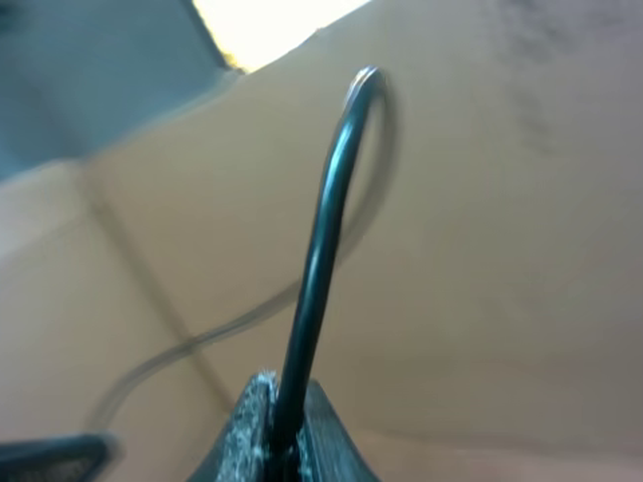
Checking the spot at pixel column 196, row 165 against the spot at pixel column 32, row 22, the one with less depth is the spot at pixel column 196, row 165.
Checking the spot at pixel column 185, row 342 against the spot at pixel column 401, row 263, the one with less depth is the spot at pixel column 401, row 263.
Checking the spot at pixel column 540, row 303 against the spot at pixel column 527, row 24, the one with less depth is the spot at pixel column 527, row 24.
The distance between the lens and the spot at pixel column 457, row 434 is 0.820 meters.
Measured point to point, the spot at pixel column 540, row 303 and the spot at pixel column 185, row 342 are 0.893 meters apart.
